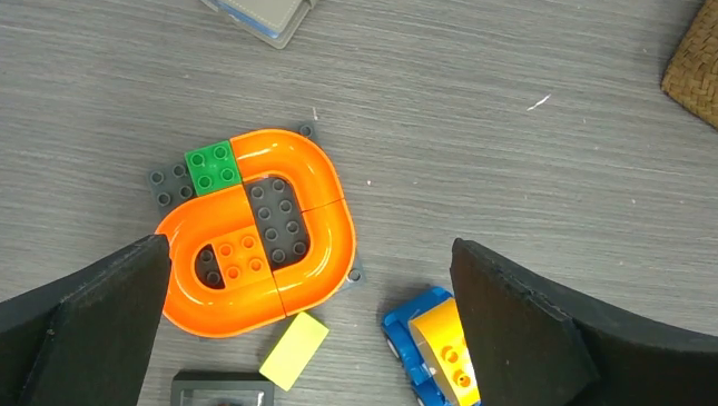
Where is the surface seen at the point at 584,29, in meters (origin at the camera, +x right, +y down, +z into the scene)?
(0.193, -0.149, 0.424)

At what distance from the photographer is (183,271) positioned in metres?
0.311

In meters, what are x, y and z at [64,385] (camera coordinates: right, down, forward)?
(-0.054, 0.033, 0.084)

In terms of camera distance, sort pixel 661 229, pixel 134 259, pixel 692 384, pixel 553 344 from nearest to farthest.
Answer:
pixel 692 384 → pixel 553 344 → pixel 134 259 → pixel 661 229

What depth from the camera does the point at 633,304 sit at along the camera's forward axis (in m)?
0.412

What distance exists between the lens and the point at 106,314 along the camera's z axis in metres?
0.100

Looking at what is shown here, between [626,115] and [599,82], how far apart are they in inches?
1.40

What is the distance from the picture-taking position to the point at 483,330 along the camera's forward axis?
0.407 ft

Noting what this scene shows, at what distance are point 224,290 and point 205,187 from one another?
0.071m

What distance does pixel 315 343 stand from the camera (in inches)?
13.02

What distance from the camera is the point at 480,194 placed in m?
0.391

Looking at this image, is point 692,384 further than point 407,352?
No

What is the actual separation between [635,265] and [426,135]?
204mm

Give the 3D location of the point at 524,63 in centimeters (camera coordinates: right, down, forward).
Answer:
(13.7, -11.6, 40.9)

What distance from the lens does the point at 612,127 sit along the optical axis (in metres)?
0.421

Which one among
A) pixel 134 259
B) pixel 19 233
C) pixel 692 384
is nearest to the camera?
pixel 692 384

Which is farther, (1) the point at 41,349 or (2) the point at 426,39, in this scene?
(2) the point at 426,39

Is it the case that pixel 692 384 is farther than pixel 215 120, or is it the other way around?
pixel 215 120

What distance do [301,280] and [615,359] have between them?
0.270 meters

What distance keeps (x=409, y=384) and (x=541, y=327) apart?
0.969 feet

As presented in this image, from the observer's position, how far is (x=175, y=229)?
312mm

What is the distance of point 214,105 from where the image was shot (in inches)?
13.88

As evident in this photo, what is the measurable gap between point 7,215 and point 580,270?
43.6 cm
